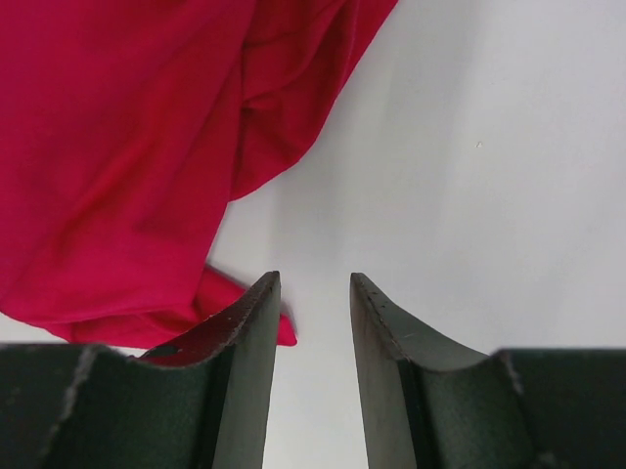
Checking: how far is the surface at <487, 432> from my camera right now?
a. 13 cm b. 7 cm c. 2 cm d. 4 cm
d. 4 cm
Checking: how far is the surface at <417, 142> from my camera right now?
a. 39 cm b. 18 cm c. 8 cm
b. 18 cm
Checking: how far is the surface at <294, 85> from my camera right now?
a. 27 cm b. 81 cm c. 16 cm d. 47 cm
c. 16 cm
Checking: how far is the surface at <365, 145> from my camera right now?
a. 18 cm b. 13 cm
a. 18 cm
